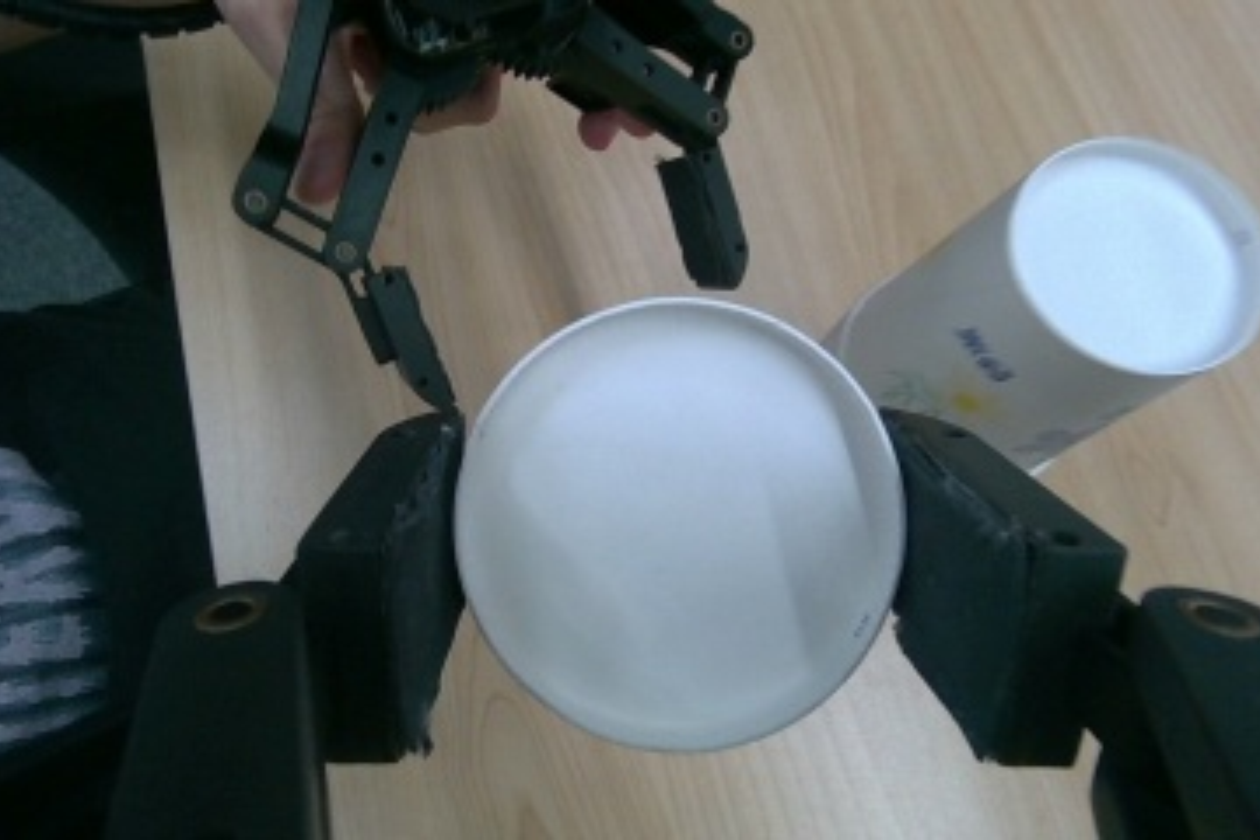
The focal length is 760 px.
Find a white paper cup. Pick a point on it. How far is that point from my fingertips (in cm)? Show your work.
Where the fingertips would meet: at (660, 463), depth ≈ 11.2 cm
White paper cup: at (1090, 295), depth ≈ 15.2 cm
Forward = object depth − fingertip depth = 15.2 − 11.2 = 4.0 cm
Right of the fingertips ≈ 9.0 cm
Down from the fingertips ≈ -3.1 cm
Straight-line distance = √(forward² + right² + down²) = √(4.0² + 9.0² + (-3.1)²) = 10.3 cm
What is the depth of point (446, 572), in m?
0.088
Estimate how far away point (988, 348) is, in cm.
16.6
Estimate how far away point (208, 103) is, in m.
0.365
